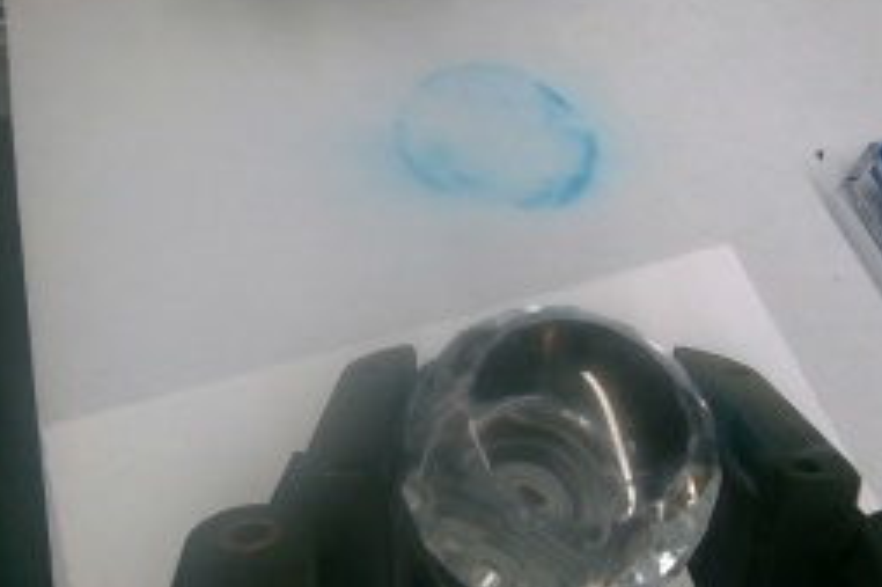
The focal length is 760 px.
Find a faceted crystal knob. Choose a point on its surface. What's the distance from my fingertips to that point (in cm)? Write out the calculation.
Where the fingertips would meet: pixel (541, 436), depth ≈ 11.2 cm
Faceted crystal knob: pixel (560, 439), depth ≈ 8.8 cm
Ahead = object depth − fingertip depth = 8.8 − 11.2 = -2.4 cm
Right of the fingertips ≈ 0.0 cm
Down from the fingertips ≈ -0.1 cm
Distance = √(ahead² + right² + down²) = √((-2.4)² + 0.0² + (-0.1)²) = 2.4 cm
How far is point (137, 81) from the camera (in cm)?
17.7
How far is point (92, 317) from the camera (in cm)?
15.0
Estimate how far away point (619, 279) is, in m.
0.168
